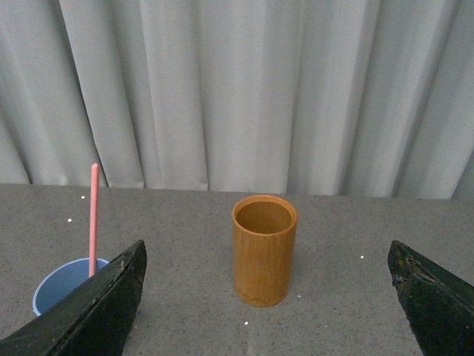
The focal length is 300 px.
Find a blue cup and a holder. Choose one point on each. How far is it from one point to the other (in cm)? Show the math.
Blue cup: at (63, 285), depth ≈ 32.2 cm
Holder: at (264, 250), depth ≈ 34.1 cm
Difference in the image plane ≈ 22.7 cm
Depth difference = 34.1 − 32.2 = 1.9 cm
Distance = √(difference in the image plane² + depth difference²) = √(22.7² + 1.9²) = 22.8 cm
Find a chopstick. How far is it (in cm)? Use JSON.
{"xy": [93, 218], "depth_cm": 27.7}
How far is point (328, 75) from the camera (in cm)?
52.4
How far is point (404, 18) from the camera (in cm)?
48.5
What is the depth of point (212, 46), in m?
0.512
